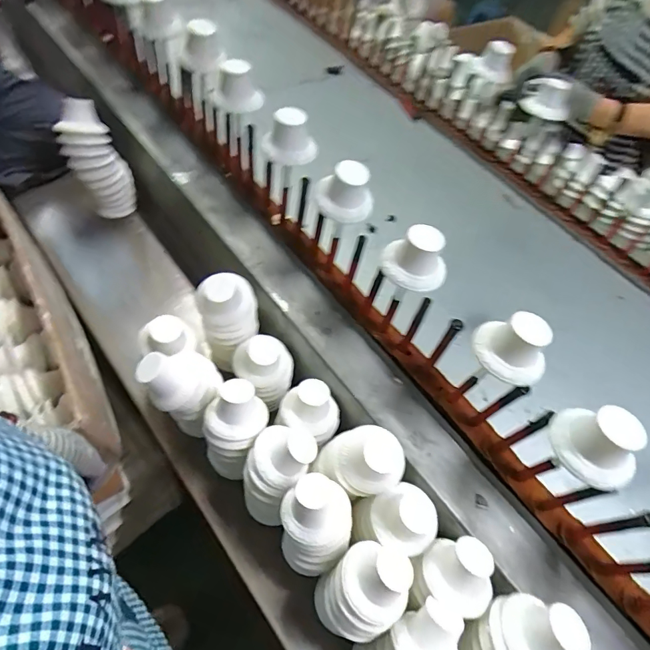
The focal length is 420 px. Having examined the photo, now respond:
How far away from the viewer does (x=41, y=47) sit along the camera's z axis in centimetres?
117.3

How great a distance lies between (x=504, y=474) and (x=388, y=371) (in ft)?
0.779

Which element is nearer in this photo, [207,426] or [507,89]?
[207,426]

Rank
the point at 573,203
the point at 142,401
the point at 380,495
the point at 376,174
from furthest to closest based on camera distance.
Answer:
the point at 376,174 → the point at 573,203 → the point at 142,401 → the point at 380,495

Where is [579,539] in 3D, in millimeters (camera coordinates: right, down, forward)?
(362, 305, 596)

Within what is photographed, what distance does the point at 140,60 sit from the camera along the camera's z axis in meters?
1.000

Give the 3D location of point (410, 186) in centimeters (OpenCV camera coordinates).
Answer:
(27.2, -44.2, 133.9)

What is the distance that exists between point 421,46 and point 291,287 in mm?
989

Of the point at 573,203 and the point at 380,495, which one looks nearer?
the point at 380,495

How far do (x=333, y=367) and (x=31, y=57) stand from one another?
1255 mm

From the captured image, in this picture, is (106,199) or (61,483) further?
(106,199)

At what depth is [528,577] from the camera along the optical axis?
589mm

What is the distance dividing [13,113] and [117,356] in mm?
613

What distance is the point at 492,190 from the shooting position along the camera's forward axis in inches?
44.43

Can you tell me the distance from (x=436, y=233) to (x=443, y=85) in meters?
0.976

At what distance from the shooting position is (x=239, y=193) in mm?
887

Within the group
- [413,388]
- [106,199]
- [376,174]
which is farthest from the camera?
[376,174]

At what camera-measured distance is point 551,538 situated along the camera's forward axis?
1.996 feet

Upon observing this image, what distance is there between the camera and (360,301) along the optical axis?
77.7cm

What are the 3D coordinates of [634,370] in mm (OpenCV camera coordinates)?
(648, 94, 878)

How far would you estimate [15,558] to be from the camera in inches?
8.23

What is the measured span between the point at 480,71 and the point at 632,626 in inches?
45.79

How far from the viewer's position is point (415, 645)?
52.8cm
